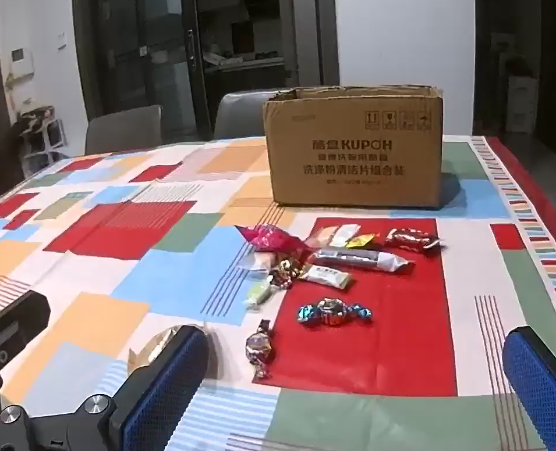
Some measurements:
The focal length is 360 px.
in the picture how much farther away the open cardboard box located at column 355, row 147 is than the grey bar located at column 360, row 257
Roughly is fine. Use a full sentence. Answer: The open cardboard box located at column 355, row 147 sits deeper in the scene than the grey bar located at column 360, row 257, by 7 cm.
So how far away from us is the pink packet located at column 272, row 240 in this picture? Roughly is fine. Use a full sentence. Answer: The distance between the lens and the pink packet located at column 272, row 240 is 39 cm.
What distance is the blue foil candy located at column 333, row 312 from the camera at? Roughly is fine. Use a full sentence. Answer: In this image, the depth of the blue foil candy located at column 333, row 312 is roughly 30 cm.
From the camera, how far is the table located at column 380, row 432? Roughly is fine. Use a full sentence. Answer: Looking through the camera, the table located at column 380, row 432 is about 21 cm away.
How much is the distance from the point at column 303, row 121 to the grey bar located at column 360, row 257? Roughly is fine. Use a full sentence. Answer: Going straight from the point at column 303, row 121 to the grey bar located at column 360, row 257 covers 19 cm.
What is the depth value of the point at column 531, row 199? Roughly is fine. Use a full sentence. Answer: From the lens, the point at column 531, row 199 is about 42 cm away.
